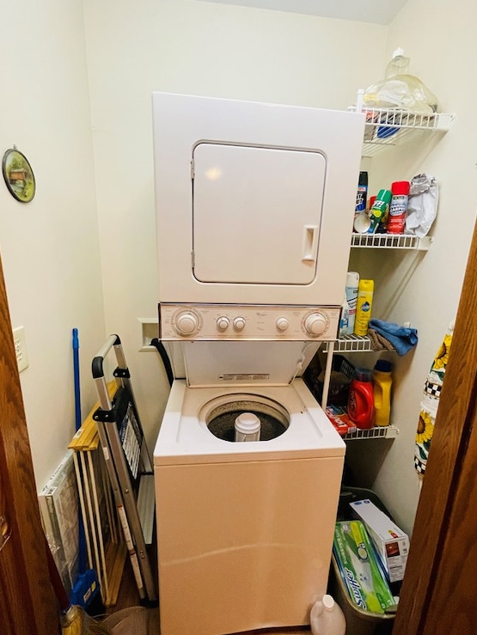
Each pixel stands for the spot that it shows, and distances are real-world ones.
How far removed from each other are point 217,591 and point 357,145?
1711mm

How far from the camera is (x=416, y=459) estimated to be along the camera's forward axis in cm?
130

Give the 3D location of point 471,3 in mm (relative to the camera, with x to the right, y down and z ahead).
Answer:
(827, -1114, 1123)

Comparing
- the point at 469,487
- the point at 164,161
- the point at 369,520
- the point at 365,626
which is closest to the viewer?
the point at 469,487

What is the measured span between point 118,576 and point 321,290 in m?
1.67

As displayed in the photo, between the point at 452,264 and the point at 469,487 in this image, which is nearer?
the point at 469,487

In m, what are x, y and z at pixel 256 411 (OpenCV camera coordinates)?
(0.09, 0.44, 1.50)

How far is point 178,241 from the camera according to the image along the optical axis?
41.8 inches

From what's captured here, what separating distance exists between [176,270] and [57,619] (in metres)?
1.06

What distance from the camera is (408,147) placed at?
1.48 m

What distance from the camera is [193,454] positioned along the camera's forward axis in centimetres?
105

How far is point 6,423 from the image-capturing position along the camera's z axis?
638mm

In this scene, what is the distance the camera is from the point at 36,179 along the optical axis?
114 cm

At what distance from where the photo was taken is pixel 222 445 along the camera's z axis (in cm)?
109

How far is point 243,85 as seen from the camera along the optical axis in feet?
5.25

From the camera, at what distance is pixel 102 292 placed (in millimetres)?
1783

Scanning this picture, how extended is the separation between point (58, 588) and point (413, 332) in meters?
1.62

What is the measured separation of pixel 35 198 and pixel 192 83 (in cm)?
98

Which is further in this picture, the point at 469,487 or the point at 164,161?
the point at 164,161

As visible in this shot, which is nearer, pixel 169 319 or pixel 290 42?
pixel 169 319

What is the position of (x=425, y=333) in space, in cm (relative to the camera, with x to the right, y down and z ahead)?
(81, 7, 137)

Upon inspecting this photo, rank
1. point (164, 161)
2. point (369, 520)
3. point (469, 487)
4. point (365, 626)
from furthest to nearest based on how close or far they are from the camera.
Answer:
point (369, 520) > point (365, 626) > point (164, 161) > point (469, 487)

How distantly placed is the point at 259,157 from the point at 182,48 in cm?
96
